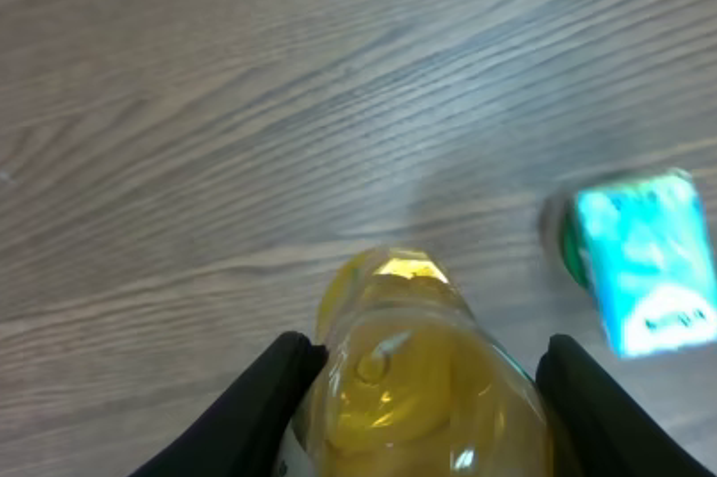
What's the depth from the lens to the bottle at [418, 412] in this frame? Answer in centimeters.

7.5

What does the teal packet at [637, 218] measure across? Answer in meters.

0.055

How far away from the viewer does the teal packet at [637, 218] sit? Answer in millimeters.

255

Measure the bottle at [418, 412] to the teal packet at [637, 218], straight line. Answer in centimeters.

20.3

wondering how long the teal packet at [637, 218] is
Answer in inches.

3.0

